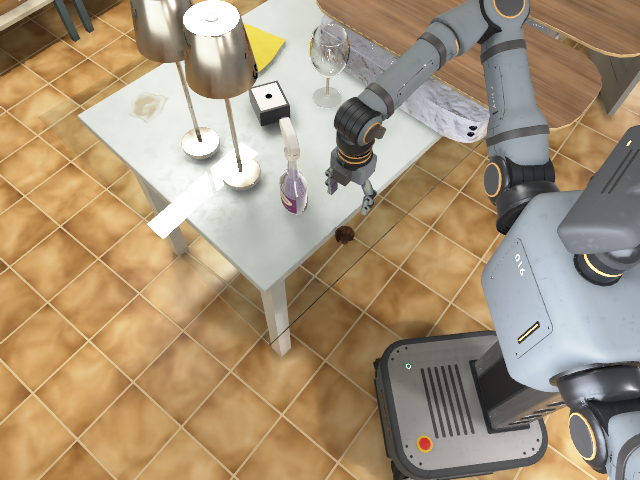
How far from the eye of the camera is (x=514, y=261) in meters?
0.81

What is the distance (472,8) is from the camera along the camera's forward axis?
0.84 meters

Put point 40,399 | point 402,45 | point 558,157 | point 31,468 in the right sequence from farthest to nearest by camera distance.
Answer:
point 558,157 > point 40,399 > point 31,468 > point 402,45

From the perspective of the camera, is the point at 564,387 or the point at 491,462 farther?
the point at 491,462

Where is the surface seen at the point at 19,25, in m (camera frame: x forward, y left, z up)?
(2.710, 1.647, 1.176)

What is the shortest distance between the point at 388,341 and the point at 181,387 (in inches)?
30.38

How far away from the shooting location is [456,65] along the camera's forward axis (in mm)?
1347

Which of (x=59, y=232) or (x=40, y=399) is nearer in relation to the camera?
(x=40, y=399)

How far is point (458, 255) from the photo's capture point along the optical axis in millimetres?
2052

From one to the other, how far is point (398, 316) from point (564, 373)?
122.4cm

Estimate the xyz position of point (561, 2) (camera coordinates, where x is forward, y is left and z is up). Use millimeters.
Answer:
(1477, -722, 710)

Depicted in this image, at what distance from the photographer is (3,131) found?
2.33m

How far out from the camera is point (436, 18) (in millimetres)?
853

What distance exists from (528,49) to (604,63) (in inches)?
57.54

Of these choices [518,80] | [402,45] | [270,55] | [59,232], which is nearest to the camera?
[518,80]

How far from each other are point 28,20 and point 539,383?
3111mm

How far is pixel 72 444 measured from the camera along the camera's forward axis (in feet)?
5.46

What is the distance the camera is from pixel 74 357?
1.81 meters

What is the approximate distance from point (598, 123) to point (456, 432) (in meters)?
1.78

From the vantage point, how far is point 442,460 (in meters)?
1.43

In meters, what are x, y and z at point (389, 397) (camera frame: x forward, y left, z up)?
(1.519, -0.213, -0.484)

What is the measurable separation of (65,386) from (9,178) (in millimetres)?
1027

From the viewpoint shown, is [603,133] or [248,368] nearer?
[248,368]
